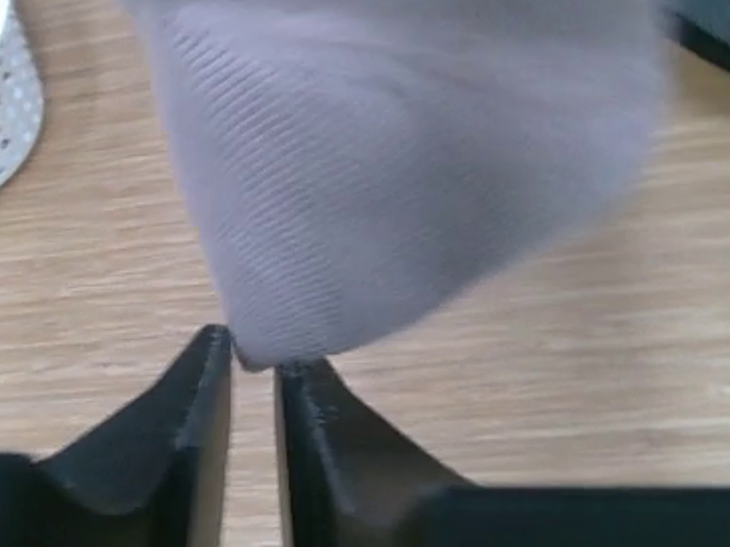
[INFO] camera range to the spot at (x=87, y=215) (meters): 0.371
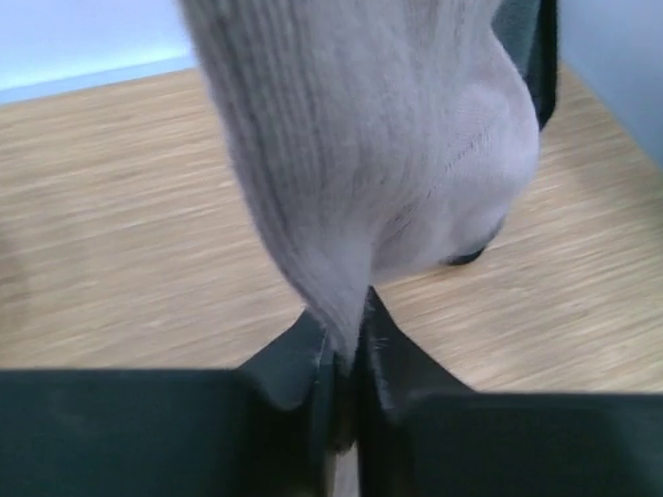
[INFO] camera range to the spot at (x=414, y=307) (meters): 0.369
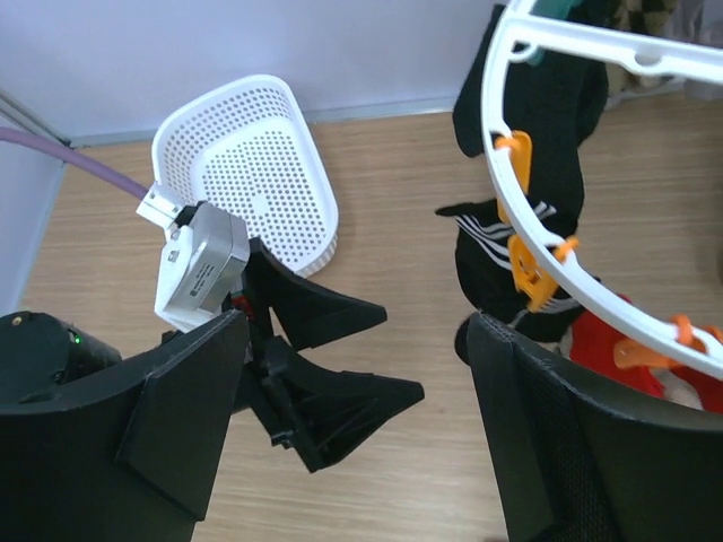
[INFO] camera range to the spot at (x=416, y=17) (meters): 0.590
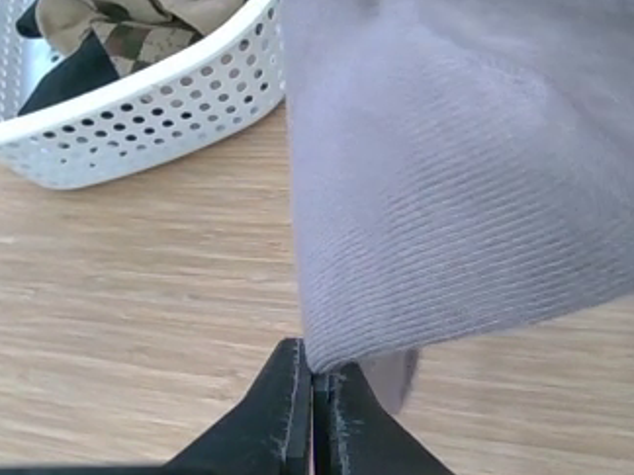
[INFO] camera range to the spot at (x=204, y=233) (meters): 0.431
